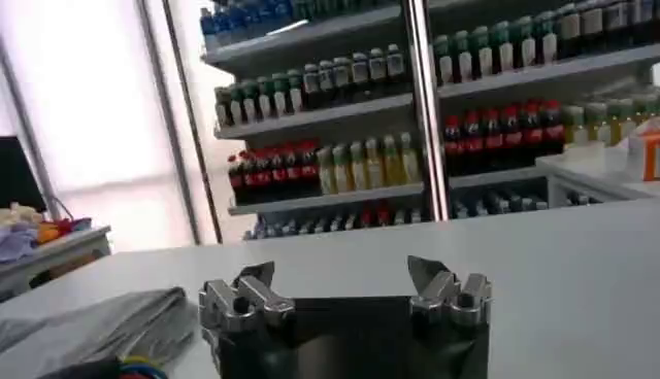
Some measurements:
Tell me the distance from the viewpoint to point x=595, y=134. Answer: 1.25 metres
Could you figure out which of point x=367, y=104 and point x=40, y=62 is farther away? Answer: point x=40, y=62
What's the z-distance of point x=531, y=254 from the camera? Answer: 0.47 metres
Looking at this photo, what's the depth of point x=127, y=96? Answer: 2.31 metres
